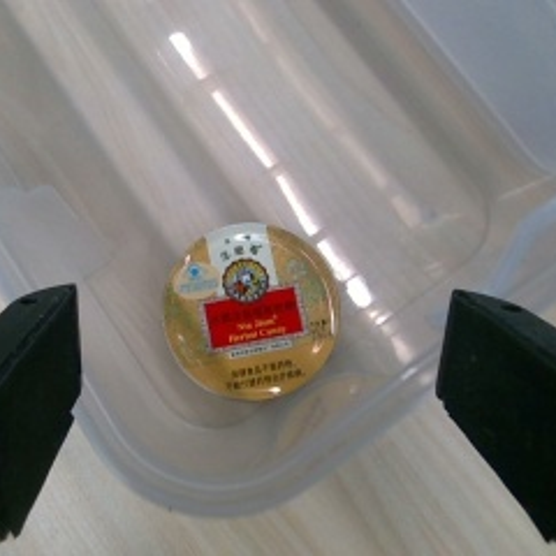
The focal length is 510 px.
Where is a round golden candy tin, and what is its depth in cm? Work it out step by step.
Pixel: (249, 297)
Edge pixels: (252, 223), (252, 399)
Apparent span = 399 - 223 = 176 px
Physical span: about 6.9 cm
Distance from the camera = focal length * physical span / apparent span = 510 * 6.9 / 176 = 20.0 cm
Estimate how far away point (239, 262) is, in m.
0.201
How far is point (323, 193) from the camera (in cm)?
23.6
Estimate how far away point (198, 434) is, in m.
0.216
